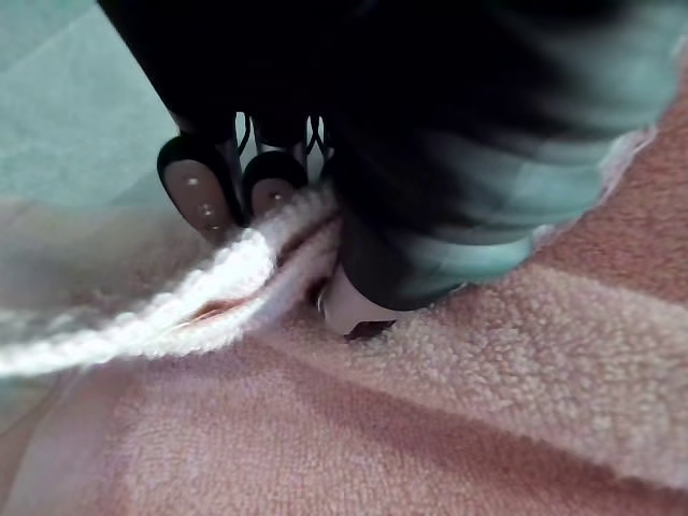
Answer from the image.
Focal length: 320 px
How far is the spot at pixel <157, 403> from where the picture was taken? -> Approx. 10.6 cm.
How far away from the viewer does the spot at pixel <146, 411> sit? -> Approx. 10.5 cm.
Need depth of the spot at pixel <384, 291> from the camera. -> Approx. 6.9 cm.
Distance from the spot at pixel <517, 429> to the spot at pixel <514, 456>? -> Approx. 0.8 cm.
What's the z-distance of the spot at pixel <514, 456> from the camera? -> Approx. 9.1 cm.
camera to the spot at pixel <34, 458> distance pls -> Approx. 9.9 cm.
